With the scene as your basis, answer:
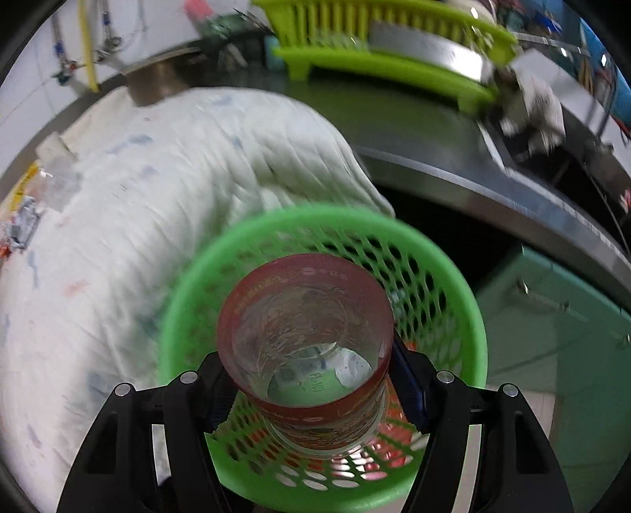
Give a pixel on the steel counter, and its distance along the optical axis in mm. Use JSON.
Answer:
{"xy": [493, 190], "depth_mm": 177}

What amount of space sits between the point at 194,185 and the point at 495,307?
41.4 cm

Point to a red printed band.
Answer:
(305, 339)

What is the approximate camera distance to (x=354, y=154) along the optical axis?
0.201 m

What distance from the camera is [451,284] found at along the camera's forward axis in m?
0.196

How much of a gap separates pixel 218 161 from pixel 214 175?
1.4 cm

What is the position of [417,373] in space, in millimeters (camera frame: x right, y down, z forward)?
(37, 37, 75)

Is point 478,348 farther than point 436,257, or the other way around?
point 436,257

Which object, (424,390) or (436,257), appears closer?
(424,390)

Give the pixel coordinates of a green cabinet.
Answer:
(560,324)

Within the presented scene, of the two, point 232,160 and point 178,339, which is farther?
point 232,160

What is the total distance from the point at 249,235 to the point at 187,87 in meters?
0.401

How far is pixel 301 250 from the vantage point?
0.268 meters

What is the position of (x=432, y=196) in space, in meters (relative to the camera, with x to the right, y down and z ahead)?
(0.111, -0.068, 0.203)

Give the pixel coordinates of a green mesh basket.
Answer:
(465, 300)

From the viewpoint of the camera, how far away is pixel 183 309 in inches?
7.22

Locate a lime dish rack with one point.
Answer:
(378,59)

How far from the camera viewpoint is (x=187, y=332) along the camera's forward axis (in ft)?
0.608

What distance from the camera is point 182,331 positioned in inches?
7.02

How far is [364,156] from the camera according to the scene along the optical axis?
199 mm

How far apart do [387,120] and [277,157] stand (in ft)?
0.445

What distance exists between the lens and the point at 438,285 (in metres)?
0.212
